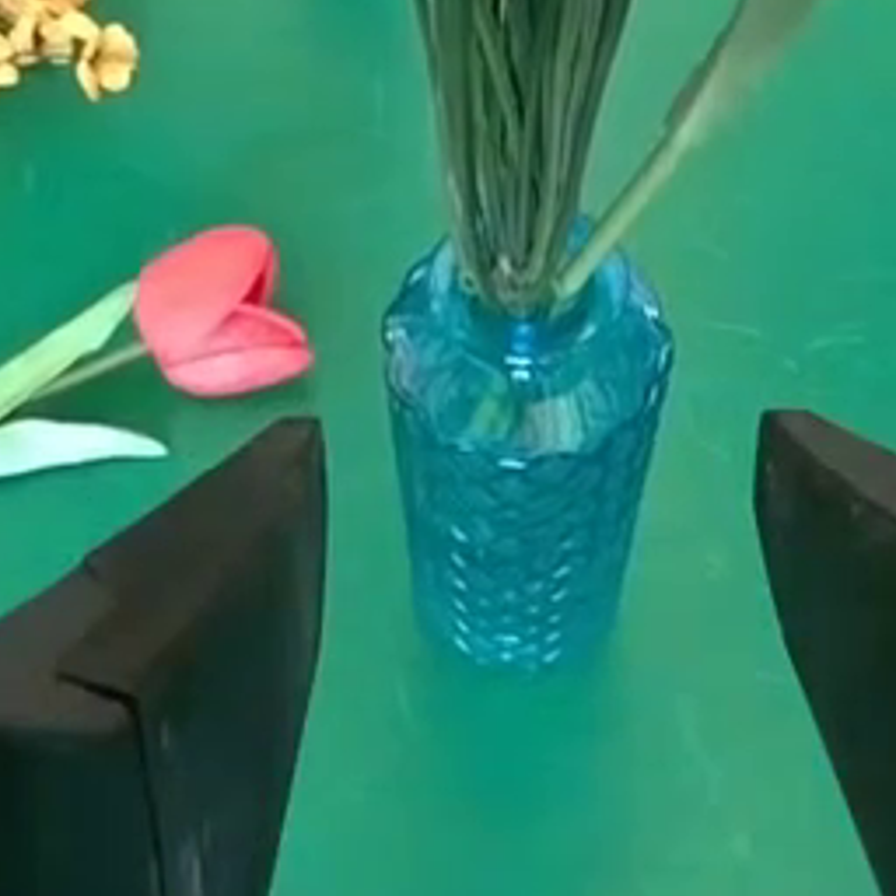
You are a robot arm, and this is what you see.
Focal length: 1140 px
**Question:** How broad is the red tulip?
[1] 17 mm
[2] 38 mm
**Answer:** 2

